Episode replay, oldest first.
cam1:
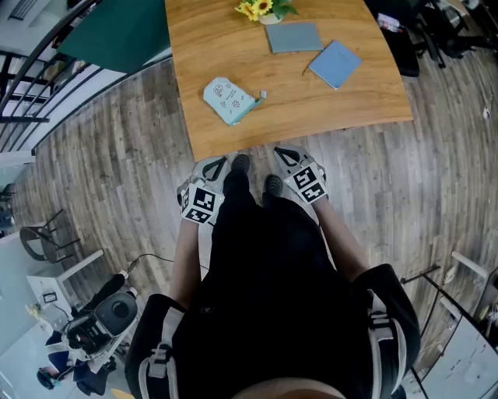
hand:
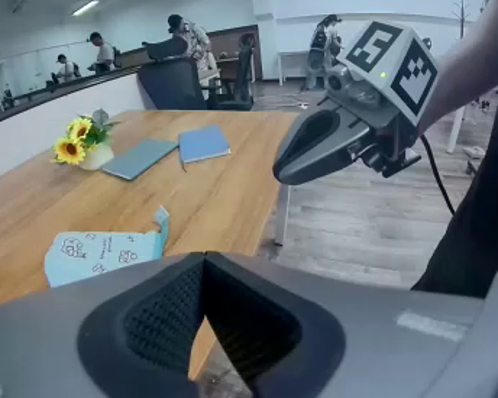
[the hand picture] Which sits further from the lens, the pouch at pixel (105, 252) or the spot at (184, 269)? The pouch at pixel (105, 252).
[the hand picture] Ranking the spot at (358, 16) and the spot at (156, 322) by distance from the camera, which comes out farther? The spot at (358, 16).
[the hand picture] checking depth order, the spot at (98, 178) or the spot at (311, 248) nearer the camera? The spot at (98, 178).
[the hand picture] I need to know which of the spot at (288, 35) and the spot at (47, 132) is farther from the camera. The spot at (288, 35).
